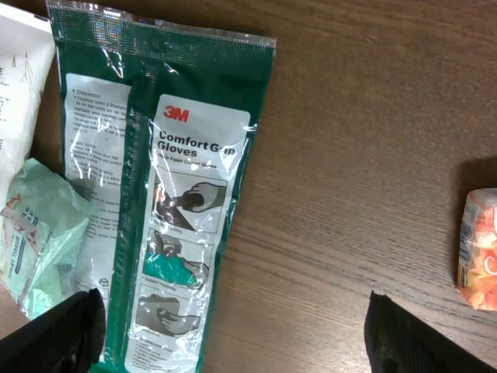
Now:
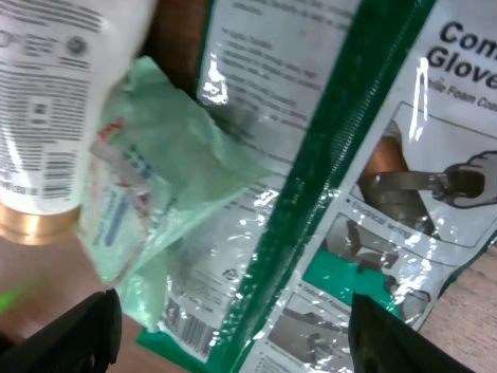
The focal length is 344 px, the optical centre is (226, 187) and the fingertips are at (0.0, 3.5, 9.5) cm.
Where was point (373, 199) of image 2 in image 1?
[160, 216]
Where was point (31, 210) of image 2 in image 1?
out of view
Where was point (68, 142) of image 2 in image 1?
out of view
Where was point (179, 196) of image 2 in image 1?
[53, 230]
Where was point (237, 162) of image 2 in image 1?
[83, 207]
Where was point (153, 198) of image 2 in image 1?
[39, 234]
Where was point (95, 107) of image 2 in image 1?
[2, 189]
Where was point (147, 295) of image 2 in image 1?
[47, 303]
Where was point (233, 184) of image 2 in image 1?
[81, 218]
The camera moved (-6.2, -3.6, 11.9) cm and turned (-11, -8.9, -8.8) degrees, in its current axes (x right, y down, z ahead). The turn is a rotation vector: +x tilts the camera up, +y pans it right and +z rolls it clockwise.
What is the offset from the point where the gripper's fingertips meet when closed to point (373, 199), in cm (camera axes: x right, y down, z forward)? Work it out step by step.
Same point in image 1: (160, 216)
Lens distortion: small
Corrected for the turn = (160, 216) rotated by (11, 8.9, 8.8) degrees = (215, 144)
Parallax in x = 215 − 373 = -158 px
Pixels from centre = 215 − 226 = -11 px
Depth = (focal length × move right − pixels from centre × move ahead) / parallax = (344 × (-6.2) − (-11) × 11.9) / (-158) = (-2132.8 − (-130.9)) / (-158) = -2001.9 / (-158) = 12.7 cm
Right of the camera = (x − centre x) × depth / focal length = (373 − 226) × 12.7 / 344 = 5.4 cm
Down from the camera = (y − centre y) × depth / focal length = (199 − 187) × 12.7 / 344 = 0.4 cm
From the fingertips = (right, down, depth) − fingertips = (5.4, 0.4, 12.7) − (0.0, 3.5, 9.5) = (5.4, -3.1, 3.2) cm
If I closed now, would that point be between the fingertips? no
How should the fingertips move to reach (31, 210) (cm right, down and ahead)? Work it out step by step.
Same point in image 1: out of view, so can't triangulate
Depth ≈ 17.0 cm
Right of the camera = (x − centre x) × depth / focal length = (31 − 226) × 17.0 / 344 = -9.6 cm
Down from the camera = (y − centre y) × depth / focal length = (210 − 187) × 17.0 / 344 = 1.1 cm
From the fingertips = (right, down, depth) − fingertips = (-9.6, 1.1, 17.0) − (0.0, 3.5, 9.5) = (-9.6, -2.4, 7.5) cm
If I closed now, would that point be between the fingertips? no
